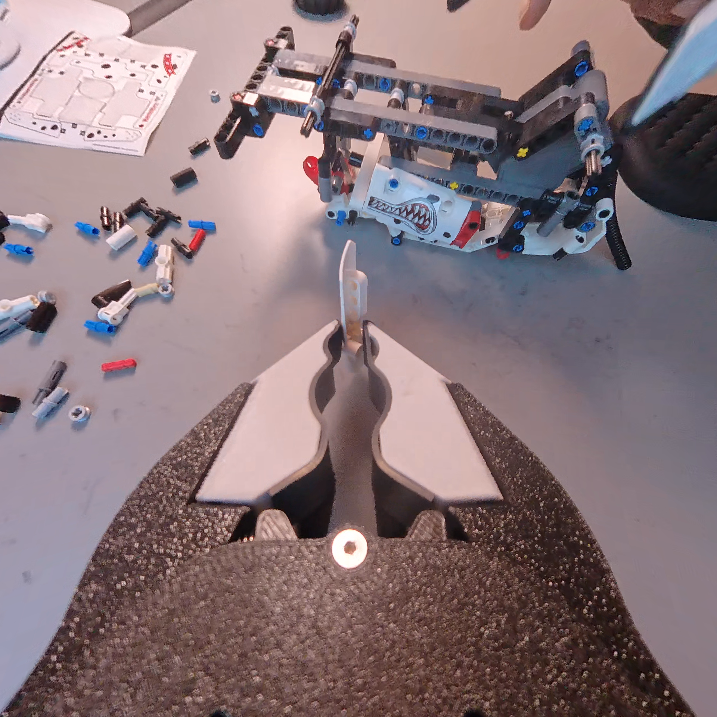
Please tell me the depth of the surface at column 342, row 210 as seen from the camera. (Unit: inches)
7.6 in

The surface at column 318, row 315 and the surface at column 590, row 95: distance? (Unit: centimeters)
15.5 cm

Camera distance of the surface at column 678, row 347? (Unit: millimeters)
186 mm

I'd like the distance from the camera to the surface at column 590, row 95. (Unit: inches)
4.8 in

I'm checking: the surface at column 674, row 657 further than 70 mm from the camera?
yes

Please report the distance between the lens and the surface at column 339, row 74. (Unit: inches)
5.9 in

